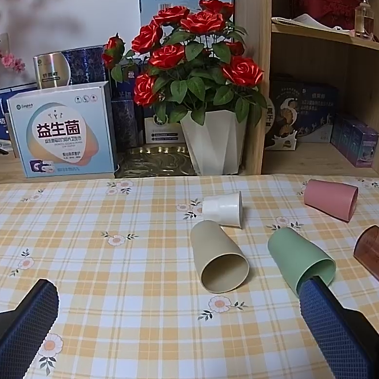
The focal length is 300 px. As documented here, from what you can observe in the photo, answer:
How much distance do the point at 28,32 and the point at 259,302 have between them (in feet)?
3.419

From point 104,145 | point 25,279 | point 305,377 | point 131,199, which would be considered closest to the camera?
point 305,377

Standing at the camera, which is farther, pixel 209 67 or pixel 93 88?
pixel 93 88

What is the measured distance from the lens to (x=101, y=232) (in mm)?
529

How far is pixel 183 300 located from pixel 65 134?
53.6 cm

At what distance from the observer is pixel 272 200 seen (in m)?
0.621

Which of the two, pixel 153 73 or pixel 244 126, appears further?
pixel 244 126

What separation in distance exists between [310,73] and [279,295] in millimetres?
795

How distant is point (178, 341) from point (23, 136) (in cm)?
65.7

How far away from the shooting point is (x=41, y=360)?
30.1 cm

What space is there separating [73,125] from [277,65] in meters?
0.662

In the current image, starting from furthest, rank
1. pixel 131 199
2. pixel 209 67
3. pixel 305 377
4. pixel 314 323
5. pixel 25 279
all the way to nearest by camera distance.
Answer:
pixel 131 199
pixel 209 67
pixel 25 279
pixel 305 377
pixel 314 323

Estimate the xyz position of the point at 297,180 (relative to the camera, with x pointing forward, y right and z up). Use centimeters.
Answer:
(69.3, 26.2, 2.1)

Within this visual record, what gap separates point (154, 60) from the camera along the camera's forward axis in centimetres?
51.2

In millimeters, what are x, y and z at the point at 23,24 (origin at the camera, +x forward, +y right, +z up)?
(801, -562, 571)

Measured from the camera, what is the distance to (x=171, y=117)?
62.3 centimetres

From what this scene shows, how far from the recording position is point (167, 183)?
68.5 centimetres

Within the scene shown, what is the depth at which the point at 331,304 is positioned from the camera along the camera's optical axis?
91 mm

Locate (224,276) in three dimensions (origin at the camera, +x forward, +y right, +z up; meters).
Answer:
(0.433, 0.052, -0.129)

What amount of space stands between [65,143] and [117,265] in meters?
0.419

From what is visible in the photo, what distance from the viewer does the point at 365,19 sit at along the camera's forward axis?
0.589 m

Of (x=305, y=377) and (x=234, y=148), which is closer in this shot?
(x=305, y=377)

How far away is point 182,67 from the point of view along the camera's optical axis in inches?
21.19
